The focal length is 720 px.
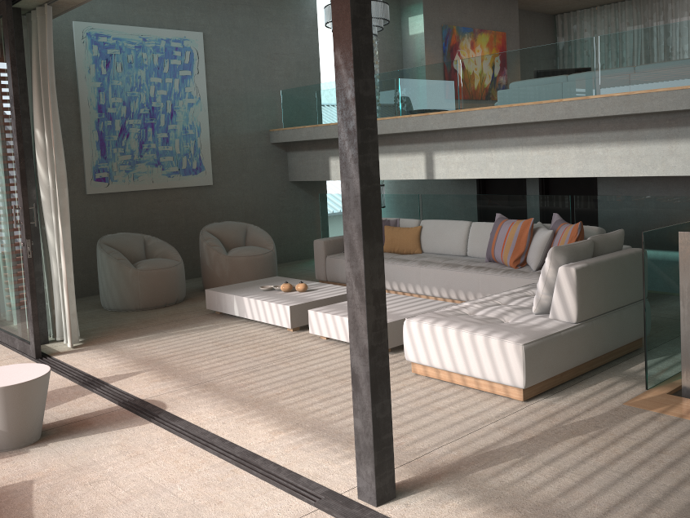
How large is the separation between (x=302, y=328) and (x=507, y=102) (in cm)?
322

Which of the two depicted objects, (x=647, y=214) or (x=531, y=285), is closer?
(x=531, y=285)

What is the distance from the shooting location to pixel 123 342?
255 inches

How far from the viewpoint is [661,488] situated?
3.22 m

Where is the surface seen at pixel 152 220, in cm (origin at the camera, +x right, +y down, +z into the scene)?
(-246, -50, 932)

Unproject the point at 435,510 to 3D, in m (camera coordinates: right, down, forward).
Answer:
(0.39, 1.07, 3.16)

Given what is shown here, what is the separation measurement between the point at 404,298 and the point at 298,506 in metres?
3.23

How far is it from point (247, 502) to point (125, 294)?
480cm

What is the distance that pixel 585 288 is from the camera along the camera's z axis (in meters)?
4.67

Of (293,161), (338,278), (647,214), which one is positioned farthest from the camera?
(293,161)

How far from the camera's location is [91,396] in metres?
5.08

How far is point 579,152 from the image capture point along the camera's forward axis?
23.0 feet

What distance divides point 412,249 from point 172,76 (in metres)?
3.94

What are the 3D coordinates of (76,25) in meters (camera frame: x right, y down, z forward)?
(-3.18, -2.76, 8.45)

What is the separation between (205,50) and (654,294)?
23.3 ft

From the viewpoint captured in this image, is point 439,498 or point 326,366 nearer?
point 439,498

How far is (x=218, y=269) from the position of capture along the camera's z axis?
848cm

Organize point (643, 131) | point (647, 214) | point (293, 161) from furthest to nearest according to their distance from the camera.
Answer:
1. point (293, 161)
2. point (647, 214)
3. point (643, 131)

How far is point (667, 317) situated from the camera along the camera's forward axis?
4583 mm

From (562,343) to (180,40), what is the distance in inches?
270

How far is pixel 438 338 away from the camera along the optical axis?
15.6ft

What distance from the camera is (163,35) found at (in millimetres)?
9170

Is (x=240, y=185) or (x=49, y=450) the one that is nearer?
(x=49, y=450)
